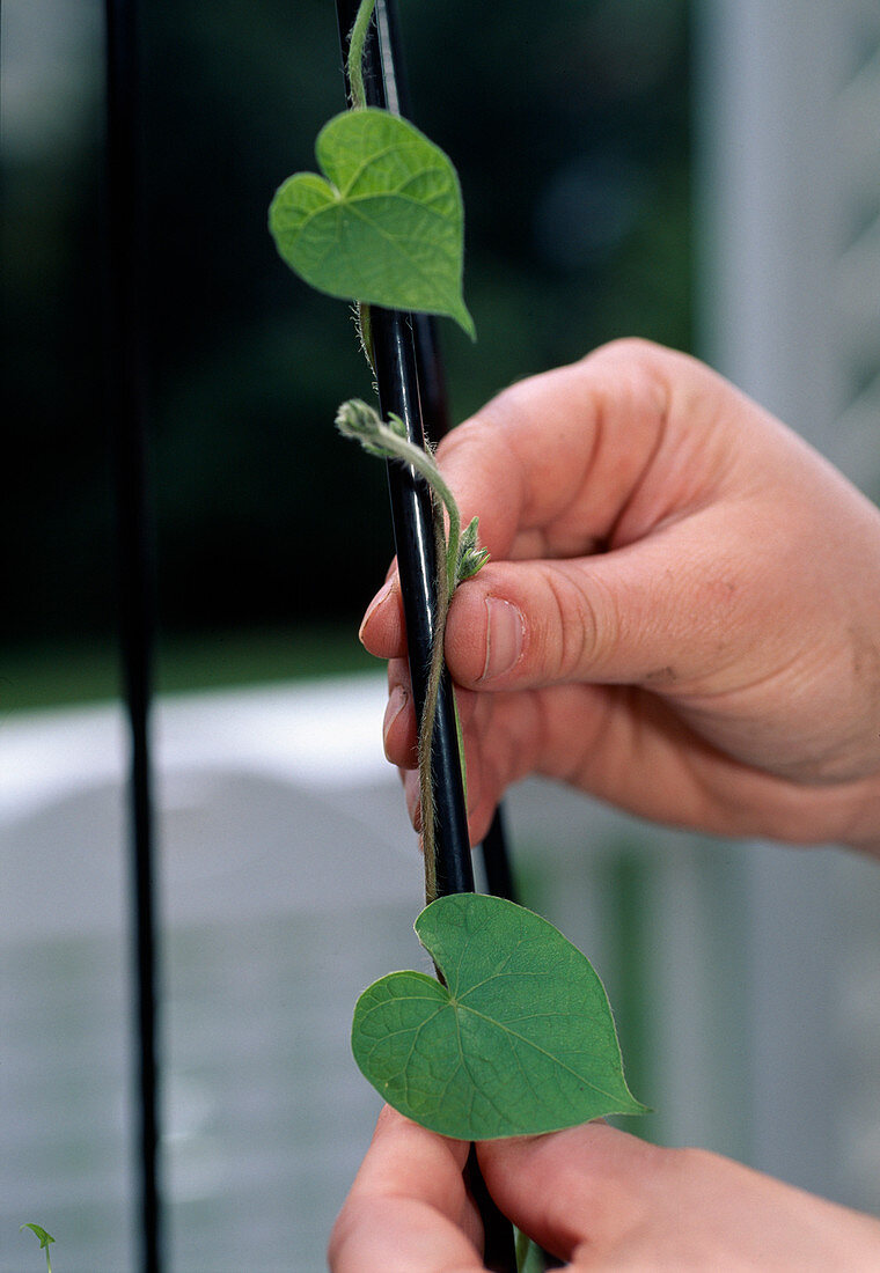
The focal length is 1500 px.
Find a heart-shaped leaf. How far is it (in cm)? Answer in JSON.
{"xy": [492, 1029], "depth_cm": 23.5}
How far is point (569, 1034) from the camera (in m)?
0.233
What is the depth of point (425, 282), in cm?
20.8
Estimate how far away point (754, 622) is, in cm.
34.1
